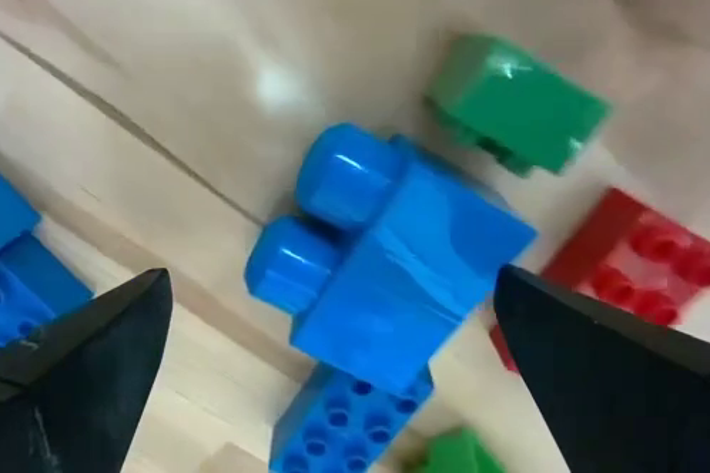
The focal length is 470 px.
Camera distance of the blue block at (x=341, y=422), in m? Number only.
0.160
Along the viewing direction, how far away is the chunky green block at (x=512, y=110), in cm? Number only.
10.7
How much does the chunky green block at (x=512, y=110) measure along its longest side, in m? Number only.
0.041
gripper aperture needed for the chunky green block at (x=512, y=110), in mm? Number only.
24
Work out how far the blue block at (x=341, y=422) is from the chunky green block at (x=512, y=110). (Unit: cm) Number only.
11.5
